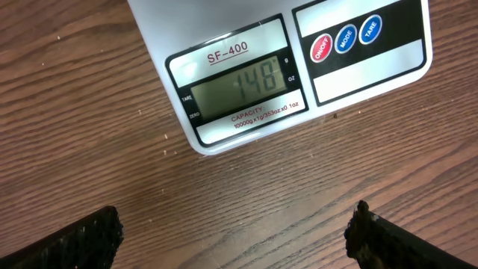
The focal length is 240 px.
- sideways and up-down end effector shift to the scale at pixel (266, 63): right 1 inch / up 2 inches
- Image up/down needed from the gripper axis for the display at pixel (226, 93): up
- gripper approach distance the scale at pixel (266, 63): 3 inches
